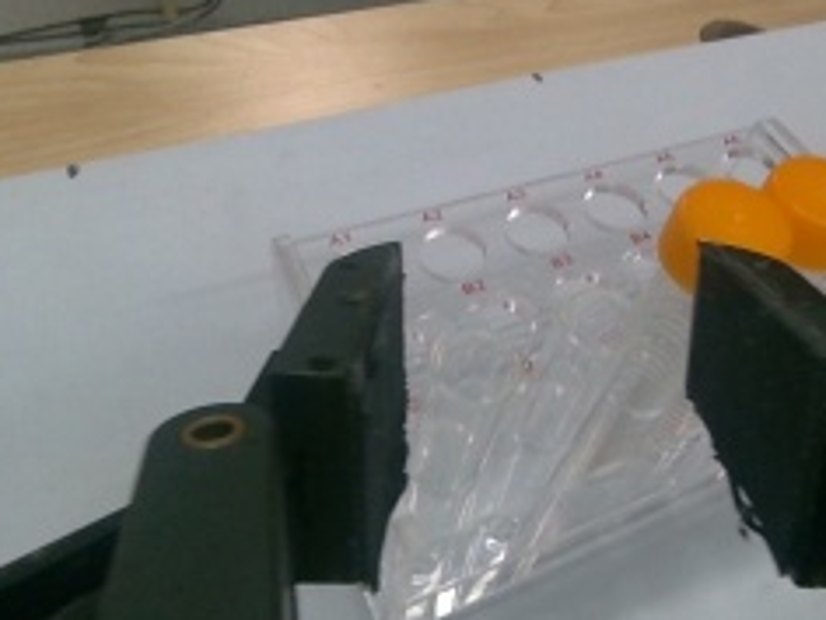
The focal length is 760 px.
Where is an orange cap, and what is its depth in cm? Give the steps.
Pixel: (726, 215)
Endpoints: (660, 247), (779, 208)
Size in pixels = √((779 - 660)² + (247 - 208)²) = 125 px
Real size ≈ 2.1 cm
Distance from the camera = focal length · real size / size in pixels = 760 · 2.1 / 125 = 12.8 cm
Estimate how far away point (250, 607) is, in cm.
5.2
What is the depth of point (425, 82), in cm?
37.5
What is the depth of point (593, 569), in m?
0.213
